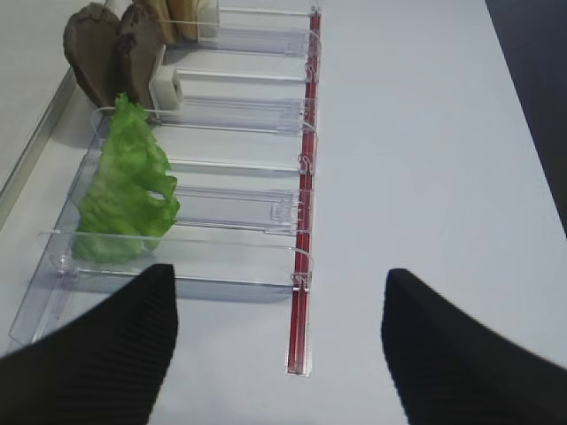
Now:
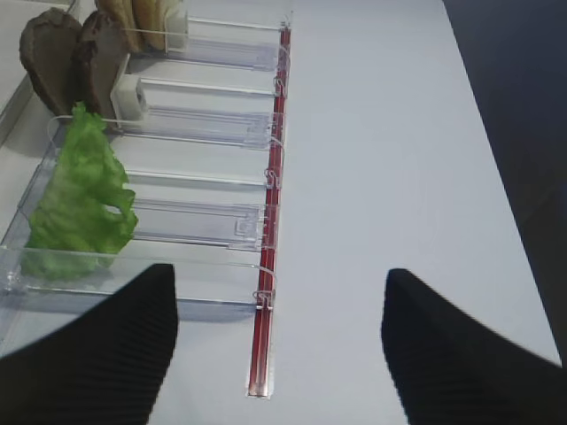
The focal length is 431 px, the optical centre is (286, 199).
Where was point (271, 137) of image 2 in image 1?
[304, 123]
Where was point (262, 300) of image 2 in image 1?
[299, 282]
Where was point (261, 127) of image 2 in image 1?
[294, 114]
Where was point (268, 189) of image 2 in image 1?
[302, 174]
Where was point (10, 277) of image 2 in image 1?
[63, 260]
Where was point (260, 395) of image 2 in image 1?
[299, 372]
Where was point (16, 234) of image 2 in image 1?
[67, 220]
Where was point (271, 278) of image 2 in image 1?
[307, 261]
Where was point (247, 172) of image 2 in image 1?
[281, 158]
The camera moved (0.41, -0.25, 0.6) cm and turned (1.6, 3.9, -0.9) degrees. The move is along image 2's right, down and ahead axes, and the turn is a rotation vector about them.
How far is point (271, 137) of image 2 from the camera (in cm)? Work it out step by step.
Match in image 1: (304, 123)
Lens distortion: small
Corrected for the turn = (304, 123) rotated by (-1.6, -3.9, 0.9) degrees = (276, 135)
Shift in x = 276 - 271 = 5 px, too small to triangulate
Depth ≈ 39.6 cm
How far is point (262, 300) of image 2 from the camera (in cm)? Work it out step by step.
Match in image 1: (299, 282)
Lens distortion: small
Corrected for the turn = (299, 282) rotated by (-1.6, -3.9, 0.9) degrees = (268, 295)
Shift in x = 268 - 262 = 6 px, too small to triangulate
Depth ≈ 30.2 cm
